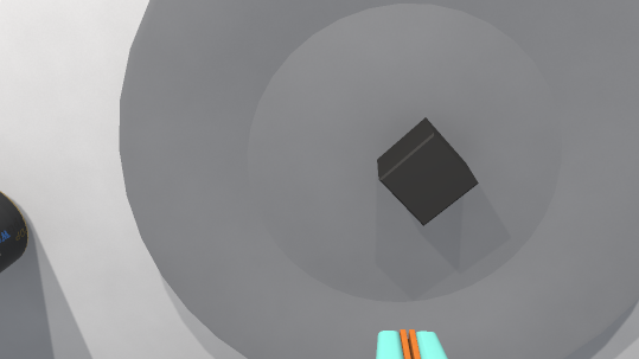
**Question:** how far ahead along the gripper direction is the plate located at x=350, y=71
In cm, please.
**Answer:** About 13.4 cm along the axis.

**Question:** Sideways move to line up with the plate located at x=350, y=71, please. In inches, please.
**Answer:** Best guess: 0.5 in to the left.

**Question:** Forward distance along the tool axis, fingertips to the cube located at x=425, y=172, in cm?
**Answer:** 10.1 cm.

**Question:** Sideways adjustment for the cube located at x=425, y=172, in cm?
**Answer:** Roughly 2.0 cm to the right.

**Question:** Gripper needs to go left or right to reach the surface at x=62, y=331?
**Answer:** Left, I think.

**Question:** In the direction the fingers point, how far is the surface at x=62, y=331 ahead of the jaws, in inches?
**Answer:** It's 5.5 in.

